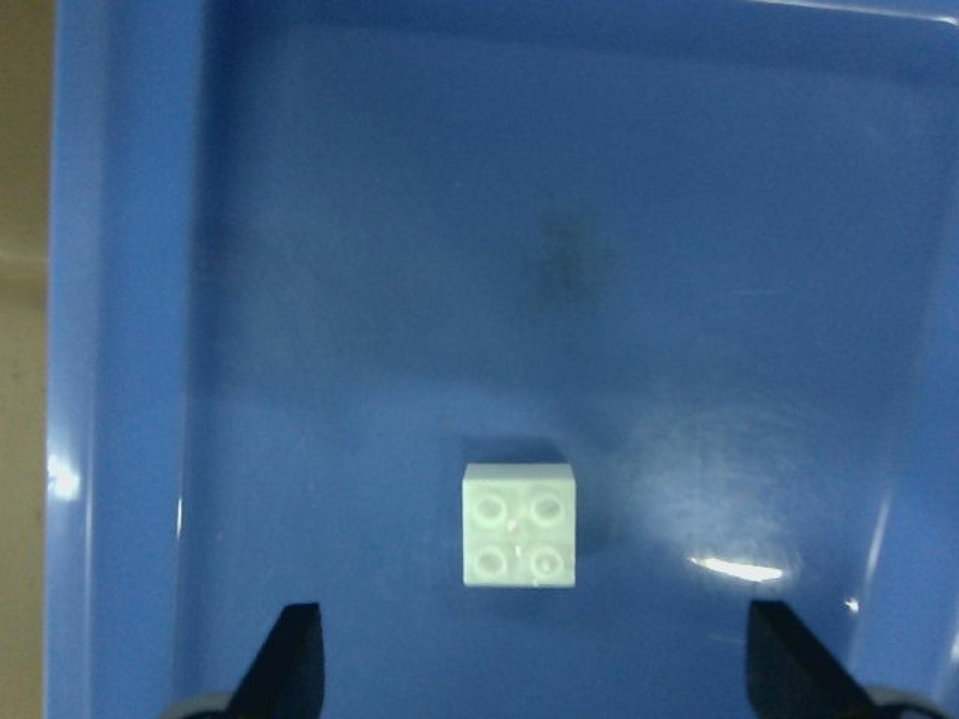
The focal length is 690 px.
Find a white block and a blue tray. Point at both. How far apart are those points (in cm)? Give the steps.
White block: pixel (517, 505), depth ~ 19.3 cm
Blue tray: pixel (397, 243), depth ~ 20.4 cm
Gap in the image plane ~ 8.2 cm
Depth gap = 20.4 - 19.3 = 1.1 cm
Straight-line distance = sqrt(gap in the image plane**2 + depth gap**2) = sqrt(8.2**2 + 1.1**2) = 8.3 cm
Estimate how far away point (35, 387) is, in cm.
21.7
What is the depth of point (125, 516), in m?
0.201
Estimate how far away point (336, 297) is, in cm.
20.7
